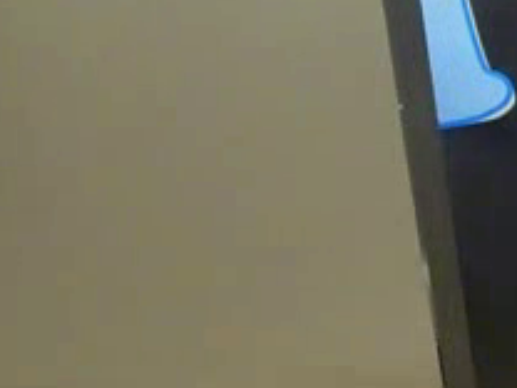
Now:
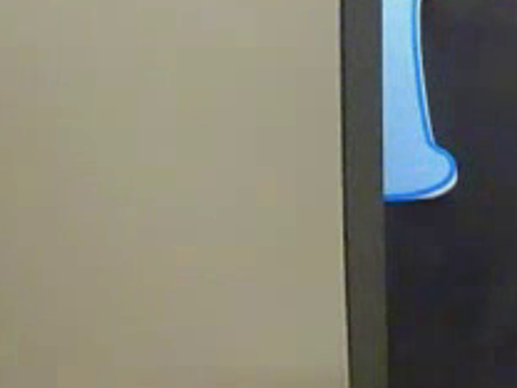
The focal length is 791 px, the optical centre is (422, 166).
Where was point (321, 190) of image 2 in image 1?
[374, 80]
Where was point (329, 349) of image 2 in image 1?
[400, 225]
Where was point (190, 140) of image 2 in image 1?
[254, 48]
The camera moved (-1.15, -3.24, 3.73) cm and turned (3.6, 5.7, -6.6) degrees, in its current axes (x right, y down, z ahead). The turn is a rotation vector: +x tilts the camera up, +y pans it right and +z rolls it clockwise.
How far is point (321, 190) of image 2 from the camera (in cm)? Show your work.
Same point in image 1: (374, 80)
Lens distortion: too large to triangulate
Estimated depth ≈ 27.4 cm
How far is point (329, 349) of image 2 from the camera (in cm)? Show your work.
Same point in image 1: (400, 225)
Lens distortion: too large to triangulate
Estimated depth ≈ 28.7 cm
